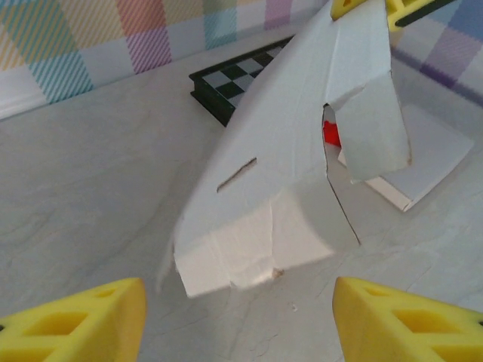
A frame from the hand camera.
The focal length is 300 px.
Say the depth of the flat white cardboard box blank @ x=279, y=173. Answer: The distance between the lens and the flat white cardboard box blank @ x=279, y=173 is 12.4 cm.
Sideways move to line up with the flat white cardboard box blank @ x=279, y=173, please. Answer: In the left-right direction, the flat white cardboard box blank @ x=279, y=173 is displaced from the claw by 1.7 cm to the right.
